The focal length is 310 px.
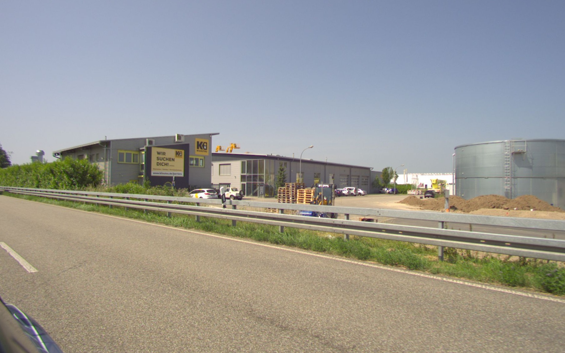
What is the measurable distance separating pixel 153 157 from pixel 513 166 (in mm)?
36766

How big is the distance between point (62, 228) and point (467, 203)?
28.8m

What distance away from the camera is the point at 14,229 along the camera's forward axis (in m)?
9.90

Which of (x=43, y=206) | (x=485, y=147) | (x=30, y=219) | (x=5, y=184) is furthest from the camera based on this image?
(x=5, y=184)

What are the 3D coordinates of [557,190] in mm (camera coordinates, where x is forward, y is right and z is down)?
(29828, 26153, 1274)

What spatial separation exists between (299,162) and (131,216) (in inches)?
1757

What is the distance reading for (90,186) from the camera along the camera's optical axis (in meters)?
23.6

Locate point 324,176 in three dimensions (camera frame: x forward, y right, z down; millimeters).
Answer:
(63539, 8481, 48)

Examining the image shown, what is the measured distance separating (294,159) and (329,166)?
1362 centimetres

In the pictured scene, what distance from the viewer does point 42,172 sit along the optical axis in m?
29.4

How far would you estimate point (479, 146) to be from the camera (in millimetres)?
32970

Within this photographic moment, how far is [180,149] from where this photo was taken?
36190mm

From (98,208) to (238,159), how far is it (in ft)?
120

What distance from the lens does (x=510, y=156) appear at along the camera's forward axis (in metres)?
30.9

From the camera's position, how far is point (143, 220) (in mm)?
11720

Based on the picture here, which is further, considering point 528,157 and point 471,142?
point 471,142

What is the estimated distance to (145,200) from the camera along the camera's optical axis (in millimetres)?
13572

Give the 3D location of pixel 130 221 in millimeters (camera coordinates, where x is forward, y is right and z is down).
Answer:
(11589, -5668, 1627)

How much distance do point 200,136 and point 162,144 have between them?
5.39m

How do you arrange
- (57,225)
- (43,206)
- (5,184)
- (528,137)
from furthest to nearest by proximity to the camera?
(5,184)
(528,137)
(43,206)
(57,225)

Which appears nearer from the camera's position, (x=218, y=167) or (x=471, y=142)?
(x=471, y=142)

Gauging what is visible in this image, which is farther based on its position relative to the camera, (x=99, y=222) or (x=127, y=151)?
(x=127, y=151)

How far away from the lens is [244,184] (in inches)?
2020
